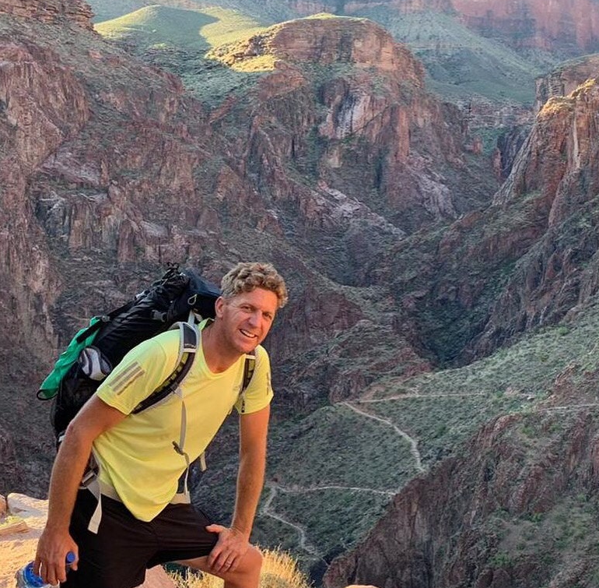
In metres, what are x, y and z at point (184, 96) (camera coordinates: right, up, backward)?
(-7.85, 13.61, -70.53)

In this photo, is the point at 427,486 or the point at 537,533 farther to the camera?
the point at 427,486

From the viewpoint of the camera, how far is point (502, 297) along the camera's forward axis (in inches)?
2199

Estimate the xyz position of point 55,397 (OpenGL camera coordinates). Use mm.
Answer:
(-1075, -461, -4549)

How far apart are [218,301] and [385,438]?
37.9 m

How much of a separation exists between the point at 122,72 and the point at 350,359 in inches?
1023

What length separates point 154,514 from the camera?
441cm

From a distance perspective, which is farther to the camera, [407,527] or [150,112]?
[150,112]

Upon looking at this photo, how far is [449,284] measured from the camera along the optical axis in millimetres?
63356

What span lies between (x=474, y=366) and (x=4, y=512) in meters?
35.9

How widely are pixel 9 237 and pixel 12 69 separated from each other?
36.6ft

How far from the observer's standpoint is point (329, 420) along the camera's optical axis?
46541mm

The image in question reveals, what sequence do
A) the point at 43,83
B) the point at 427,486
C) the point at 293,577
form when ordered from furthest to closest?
the point at 43,83 → the point at 427,486 → the point at 293,577

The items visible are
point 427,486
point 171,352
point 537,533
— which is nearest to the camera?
point 171,352

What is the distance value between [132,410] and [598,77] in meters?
58.3

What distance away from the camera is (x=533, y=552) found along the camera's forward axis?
27.8 metres

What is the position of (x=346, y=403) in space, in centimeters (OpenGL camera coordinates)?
(228, -529, -4801)

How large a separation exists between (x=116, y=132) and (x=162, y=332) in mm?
58592

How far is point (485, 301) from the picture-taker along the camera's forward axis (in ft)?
196

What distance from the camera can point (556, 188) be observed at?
60379 millimetres

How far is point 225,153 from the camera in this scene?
7150 centimetres

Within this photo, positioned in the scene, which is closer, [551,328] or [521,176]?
[551,328]

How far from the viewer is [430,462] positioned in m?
36.4
